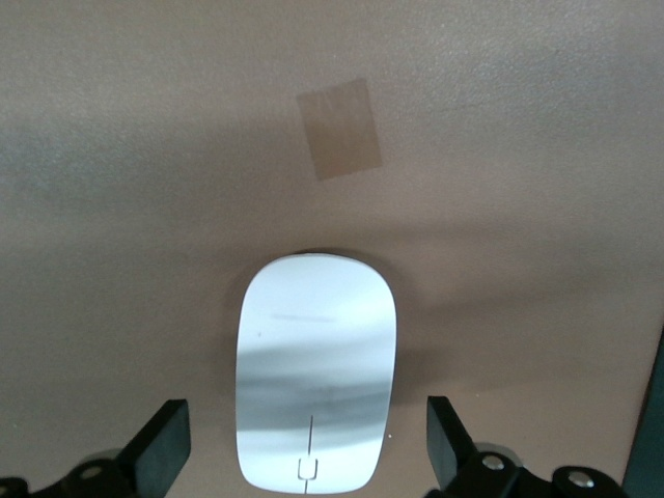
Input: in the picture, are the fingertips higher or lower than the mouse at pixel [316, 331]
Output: lower
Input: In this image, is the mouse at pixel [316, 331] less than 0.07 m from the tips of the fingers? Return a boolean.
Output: true
